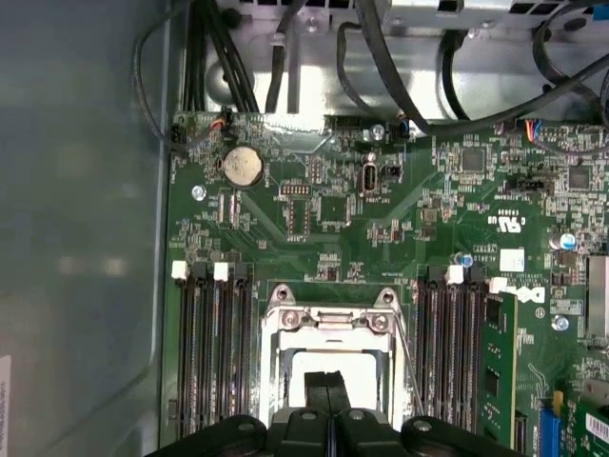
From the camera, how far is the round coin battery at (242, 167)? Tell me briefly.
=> The distance between the lens and the round coin battery at (242, 167) is 19.6 cm.
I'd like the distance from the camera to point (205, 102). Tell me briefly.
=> From where the picture was taken, point (205, 102) is about 22.0 cm away.
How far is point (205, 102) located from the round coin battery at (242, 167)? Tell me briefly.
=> From point (205, 102) to the round coin battery at (242, 167) it is 5.5 cm.
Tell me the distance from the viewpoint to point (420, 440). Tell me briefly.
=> In this image, the depth of point (420, 440) is roughly 9.9 cm.
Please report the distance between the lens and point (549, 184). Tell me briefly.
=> Point (549, 184) appears at a camera distance of 20.0 cm.
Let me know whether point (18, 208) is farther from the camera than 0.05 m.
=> Yep.
